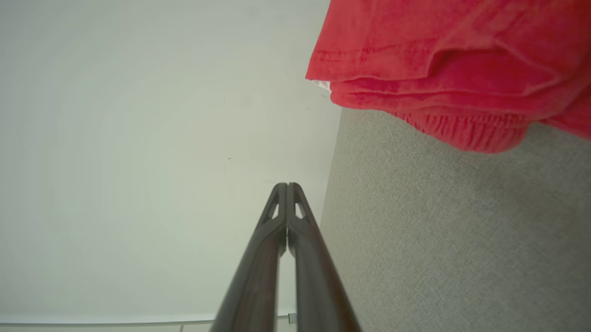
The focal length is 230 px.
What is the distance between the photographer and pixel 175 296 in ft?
2.798

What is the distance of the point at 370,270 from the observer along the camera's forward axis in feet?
0.838

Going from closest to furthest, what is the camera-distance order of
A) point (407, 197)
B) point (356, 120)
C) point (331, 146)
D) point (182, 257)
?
point (407, 197) → point (356, 120) → point (331, 146) → point (182, 257)

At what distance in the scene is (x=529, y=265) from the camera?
0.334 ft

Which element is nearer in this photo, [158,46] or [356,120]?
[356,120]

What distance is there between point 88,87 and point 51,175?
0.291 m

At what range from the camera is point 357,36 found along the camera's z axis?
0.375 ft

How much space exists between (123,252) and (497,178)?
0.935m

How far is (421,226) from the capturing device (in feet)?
0.575

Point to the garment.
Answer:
[438, 45]

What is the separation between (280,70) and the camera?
0.490 meters

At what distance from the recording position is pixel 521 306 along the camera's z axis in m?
0.105

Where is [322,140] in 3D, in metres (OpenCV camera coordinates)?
(0.074, -0.066, 0.580)

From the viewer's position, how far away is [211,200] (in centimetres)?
63.6

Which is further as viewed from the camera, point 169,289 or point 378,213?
point 169,289

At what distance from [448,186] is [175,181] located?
2.037ft

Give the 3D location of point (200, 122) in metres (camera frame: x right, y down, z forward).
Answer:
(-0.221, -0.103, 0.532)

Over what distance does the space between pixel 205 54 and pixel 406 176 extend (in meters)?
0.459
